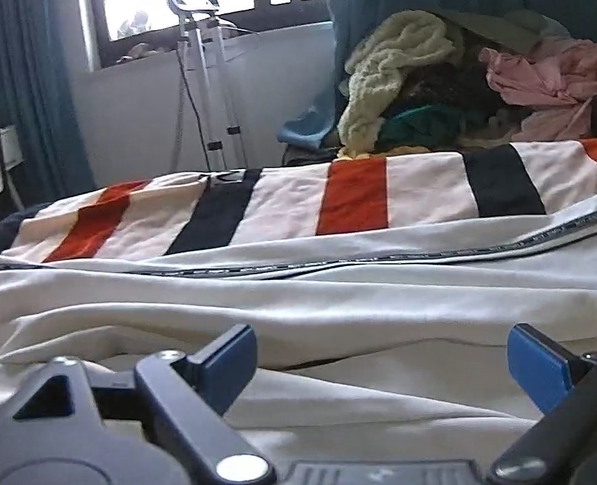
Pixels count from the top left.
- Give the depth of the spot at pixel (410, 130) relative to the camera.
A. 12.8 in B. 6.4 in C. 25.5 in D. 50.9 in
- D
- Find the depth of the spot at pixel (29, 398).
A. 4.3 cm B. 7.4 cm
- B
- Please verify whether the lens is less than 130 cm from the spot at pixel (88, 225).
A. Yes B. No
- A
